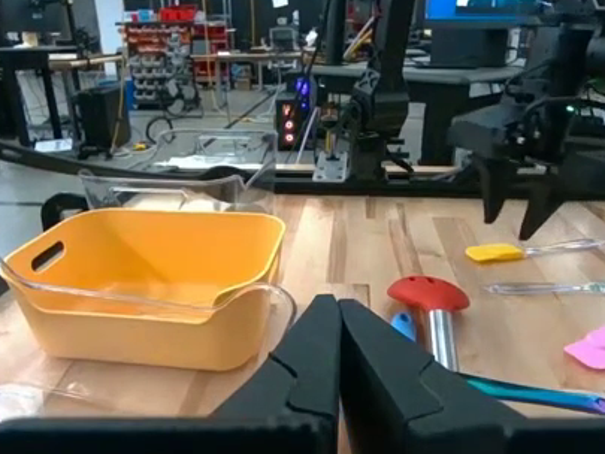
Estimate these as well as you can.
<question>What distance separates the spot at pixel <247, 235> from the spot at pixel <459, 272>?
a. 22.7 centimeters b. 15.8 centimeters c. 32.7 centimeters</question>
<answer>a</answer>
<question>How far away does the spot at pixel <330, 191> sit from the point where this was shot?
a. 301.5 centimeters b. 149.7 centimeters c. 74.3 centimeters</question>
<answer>c</answer>
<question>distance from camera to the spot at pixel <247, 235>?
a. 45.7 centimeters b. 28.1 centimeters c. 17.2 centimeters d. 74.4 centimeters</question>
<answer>a</answer>
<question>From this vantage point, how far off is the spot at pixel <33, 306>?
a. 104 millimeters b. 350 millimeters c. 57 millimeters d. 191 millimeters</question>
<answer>b</answer>
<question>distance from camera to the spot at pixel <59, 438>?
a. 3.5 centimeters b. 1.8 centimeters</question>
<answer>a</answer>
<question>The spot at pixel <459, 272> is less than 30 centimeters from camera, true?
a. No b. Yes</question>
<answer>a</answer>
